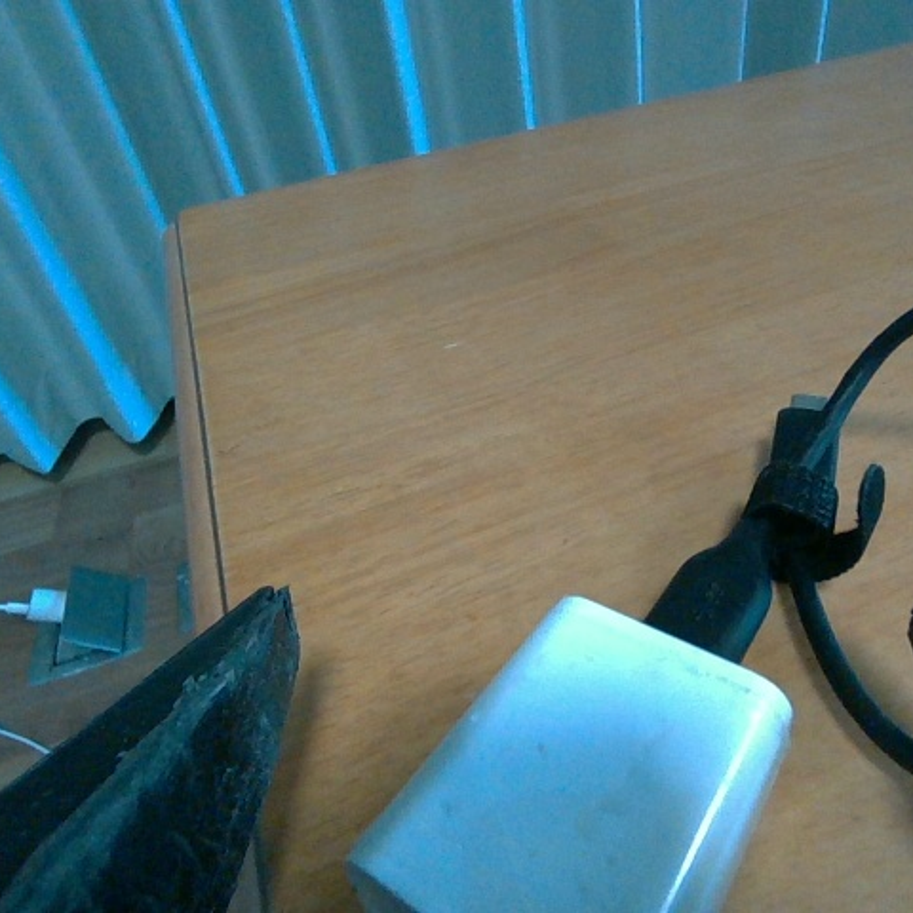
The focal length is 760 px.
How far must the end effector travel sideways and vertically to aim directly at the charger at x=577, y=773 in centimetres?
=> 0.2 cm left; 0.8 cm down
For this image, determine the depth of the charger at x=577, y=773.
(A) 3.1 cm
(B) 5.3 cm
(C) 1.8 cm
(D) 9.1 cm
=> (D) 9.1 cm
